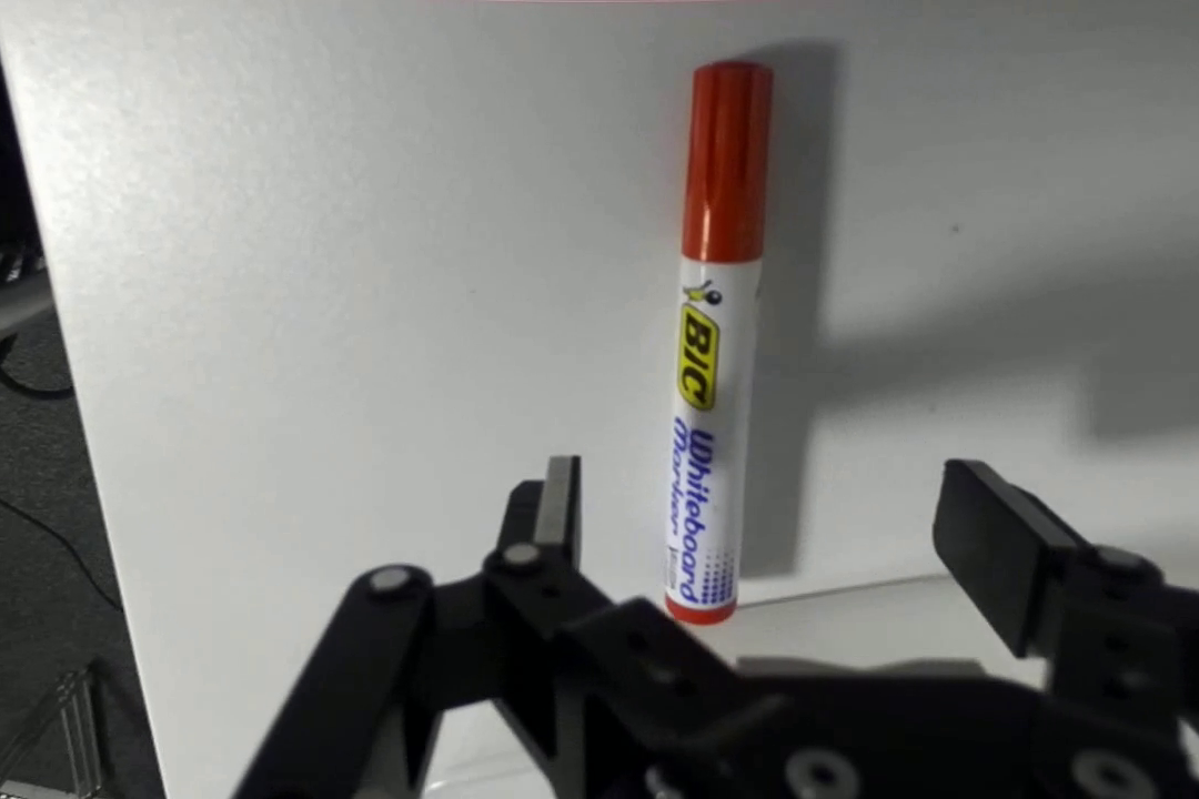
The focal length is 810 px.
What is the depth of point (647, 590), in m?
0.231
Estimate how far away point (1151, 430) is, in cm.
19.2
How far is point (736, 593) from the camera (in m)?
0.229
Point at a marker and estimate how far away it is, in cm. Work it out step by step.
Position in the image: (716, 301)
Opposite edges: (678, 340), (754, 345)
Apparent size = sqrt((754 - 678)**2 + (345 - 340)**2) = 76 px
Real size ~ 1.7 cm
Depth = focal length * real size / apparent size = 810 * 1.7 / 76 = 18.1 cm
